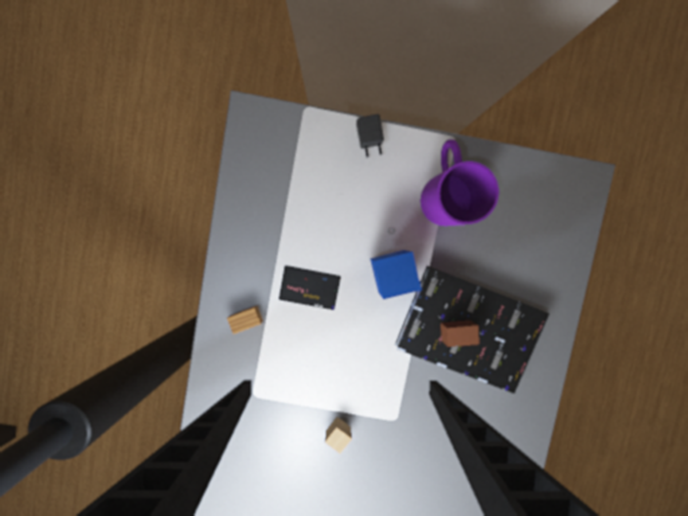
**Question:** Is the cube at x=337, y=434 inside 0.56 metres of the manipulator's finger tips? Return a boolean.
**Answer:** true

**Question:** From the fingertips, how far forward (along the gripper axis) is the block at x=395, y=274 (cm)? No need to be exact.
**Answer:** Around 25 centimetres to go.

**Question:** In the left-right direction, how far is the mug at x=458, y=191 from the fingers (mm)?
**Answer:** Roughly 170 millimetres right.

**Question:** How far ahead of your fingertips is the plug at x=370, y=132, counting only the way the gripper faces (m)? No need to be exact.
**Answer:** Roughly 0.28 metres ahead of the tips.

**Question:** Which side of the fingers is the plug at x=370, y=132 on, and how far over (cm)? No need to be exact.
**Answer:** 4 centimetres right, roughly.

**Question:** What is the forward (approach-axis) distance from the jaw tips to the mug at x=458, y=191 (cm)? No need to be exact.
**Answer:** 30 centimetres forward.

